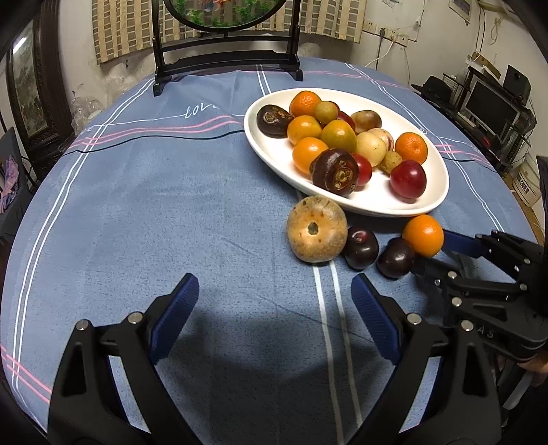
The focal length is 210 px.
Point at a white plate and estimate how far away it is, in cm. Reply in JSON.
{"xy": [375, 200], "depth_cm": 18.8}
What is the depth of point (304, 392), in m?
0.094
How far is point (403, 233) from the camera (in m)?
0.157
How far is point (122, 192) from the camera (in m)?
0.181
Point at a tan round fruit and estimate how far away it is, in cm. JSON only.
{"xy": [370, 145], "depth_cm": 19.0}
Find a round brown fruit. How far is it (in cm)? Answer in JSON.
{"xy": [316, 223], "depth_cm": 13.8}
